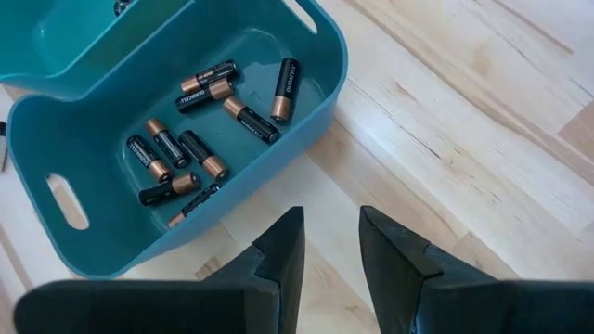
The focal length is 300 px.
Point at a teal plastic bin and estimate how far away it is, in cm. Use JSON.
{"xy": [69, 134], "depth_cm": 22.6}
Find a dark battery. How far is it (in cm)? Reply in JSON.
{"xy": [136, 144], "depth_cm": 25.3}
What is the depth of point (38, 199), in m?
0.184
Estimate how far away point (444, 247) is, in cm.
20.6
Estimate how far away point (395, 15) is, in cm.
24.0
